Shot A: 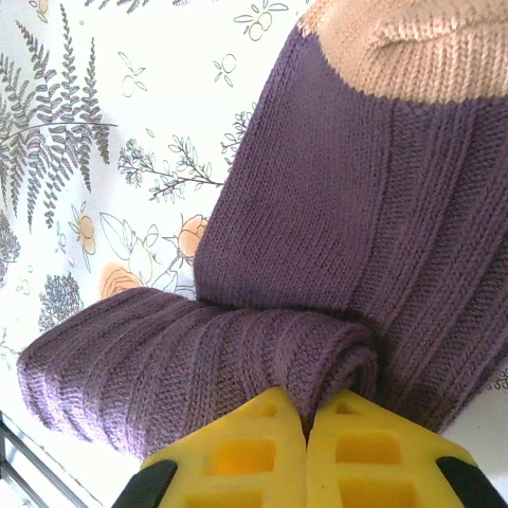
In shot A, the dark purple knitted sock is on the left.
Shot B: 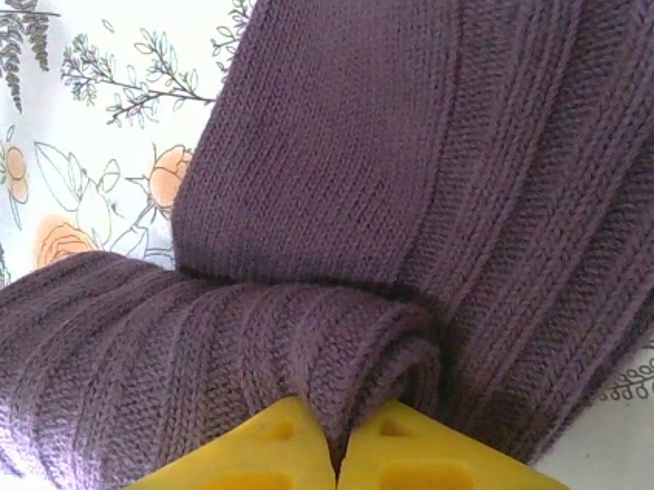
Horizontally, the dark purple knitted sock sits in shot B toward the left.
